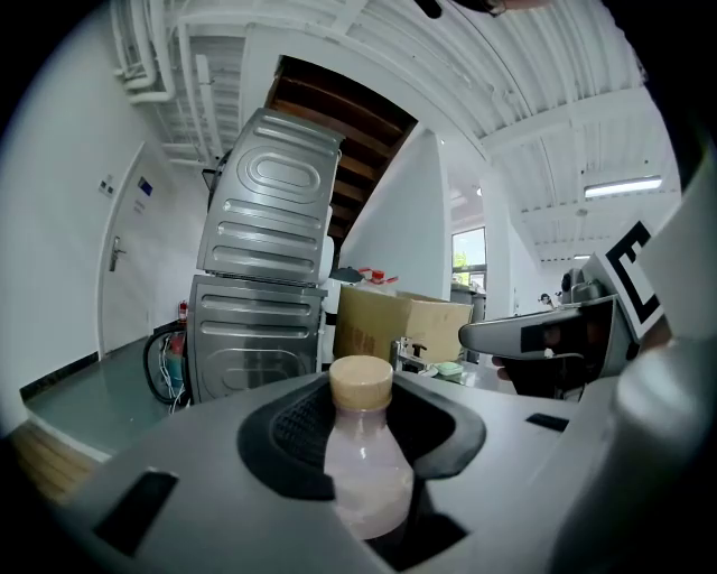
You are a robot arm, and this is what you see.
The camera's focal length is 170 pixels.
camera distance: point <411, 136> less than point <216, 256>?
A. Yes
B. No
B
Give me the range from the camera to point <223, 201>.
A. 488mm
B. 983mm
A
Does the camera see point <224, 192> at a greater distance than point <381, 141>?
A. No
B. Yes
A
